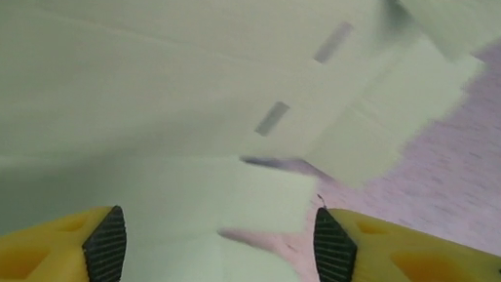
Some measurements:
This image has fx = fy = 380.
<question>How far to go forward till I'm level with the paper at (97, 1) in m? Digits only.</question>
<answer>0.029</answer>
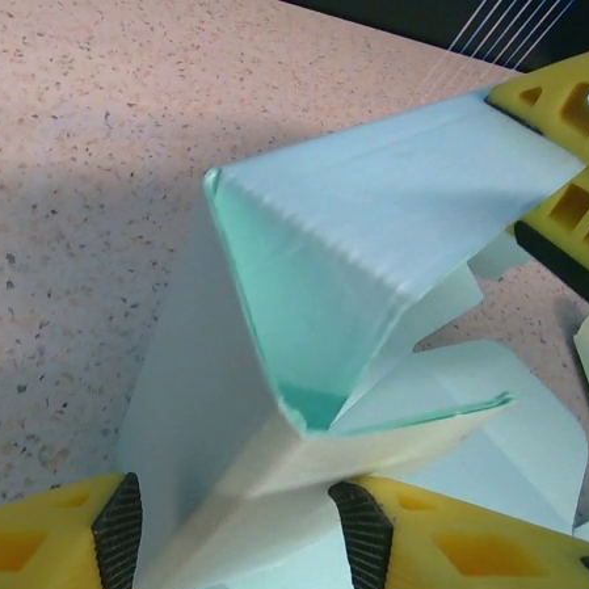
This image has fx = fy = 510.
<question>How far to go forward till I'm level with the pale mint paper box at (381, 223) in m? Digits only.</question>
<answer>0.009</answer>
